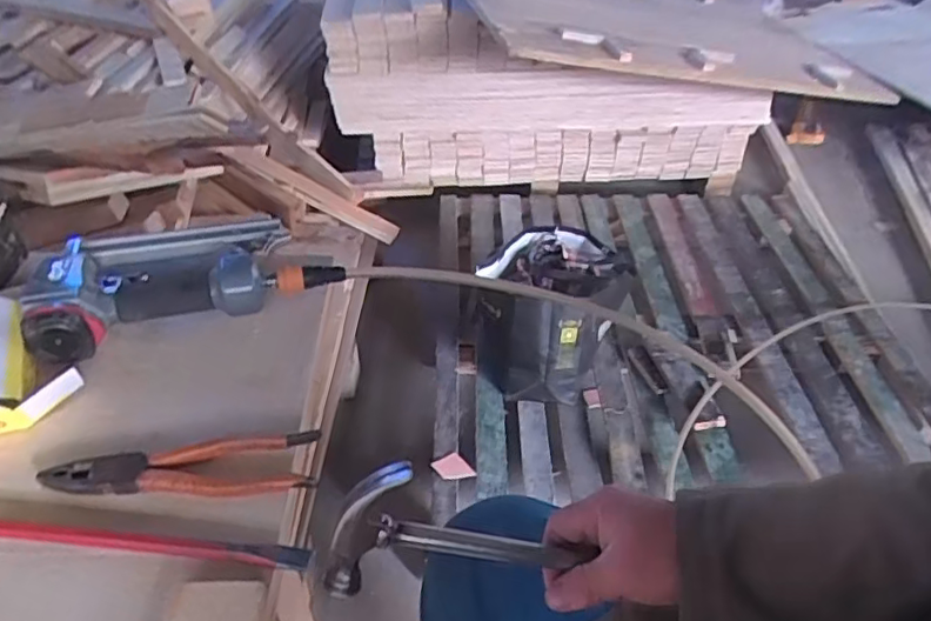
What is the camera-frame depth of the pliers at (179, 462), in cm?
51.2
